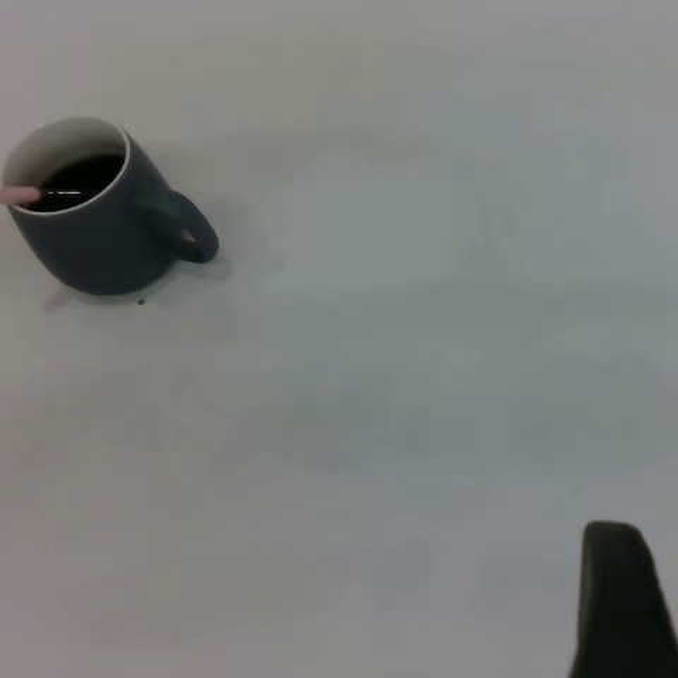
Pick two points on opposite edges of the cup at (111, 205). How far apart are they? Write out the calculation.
Actual size: about 9.3 cm
Edges: (45, 267), (153, 166)
Size in the image = sqrt((153 - 45)^2 + (267 - 166)^2) = 148 px
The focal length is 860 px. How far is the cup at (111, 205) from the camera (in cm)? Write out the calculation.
Distance from the camera = focal length * actual size / size in the image = 860 * 9.3 / 148 = 54.0 cm
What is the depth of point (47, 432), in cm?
51.6
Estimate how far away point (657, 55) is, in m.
0.644
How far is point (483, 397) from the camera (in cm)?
51.6
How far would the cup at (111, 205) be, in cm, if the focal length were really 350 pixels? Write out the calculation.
Distance from the camera = focal length * actual size / size in the image = 350 * 9.3 / 148 = 22.0 cm
